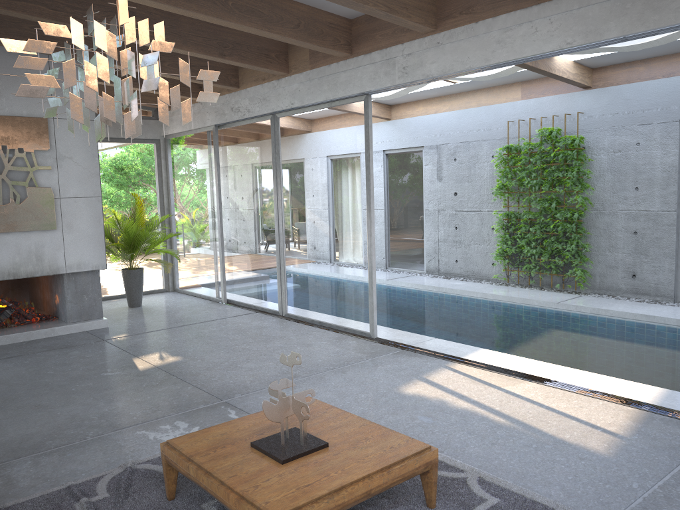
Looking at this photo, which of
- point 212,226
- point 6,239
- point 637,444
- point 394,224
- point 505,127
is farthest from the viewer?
point 394,224

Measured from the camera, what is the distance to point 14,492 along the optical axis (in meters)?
3.44

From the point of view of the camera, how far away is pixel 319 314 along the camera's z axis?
7.48m

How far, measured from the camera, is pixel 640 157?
8.28 meters

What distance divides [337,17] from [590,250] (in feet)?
17.5

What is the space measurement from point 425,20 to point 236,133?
13.1ft

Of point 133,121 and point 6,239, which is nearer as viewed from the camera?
point 133,121

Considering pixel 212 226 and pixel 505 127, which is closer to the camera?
pixel 212 226

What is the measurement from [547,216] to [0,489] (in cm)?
804

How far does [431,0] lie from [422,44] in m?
0.39

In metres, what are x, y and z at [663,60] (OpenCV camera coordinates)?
(4.41, -2.65, 8.02)

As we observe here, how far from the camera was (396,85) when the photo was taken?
19.6 ft

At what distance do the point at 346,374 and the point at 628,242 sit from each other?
17.3 ft

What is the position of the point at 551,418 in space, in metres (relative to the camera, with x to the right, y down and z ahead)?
(1.54, 1.19, 4.29)

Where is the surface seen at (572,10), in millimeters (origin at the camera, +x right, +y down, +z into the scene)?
(1763, -1853, 4472)

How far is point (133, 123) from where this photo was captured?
2.30 metres

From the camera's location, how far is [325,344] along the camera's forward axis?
21.4ft

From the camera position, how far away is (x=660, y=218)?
815 cm

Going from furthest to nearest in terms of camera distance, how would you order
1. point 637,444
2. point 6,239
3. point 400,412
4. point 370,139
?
point 6,239, point 370,139, point 400,412, point 637,444

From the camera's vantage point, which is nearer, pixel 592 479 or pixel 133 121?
pixel 133 121

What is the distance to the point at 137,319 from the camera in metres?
8.23

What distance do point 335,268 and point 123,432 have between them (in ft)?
11.3

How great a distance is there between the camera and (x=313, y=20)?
598 cm
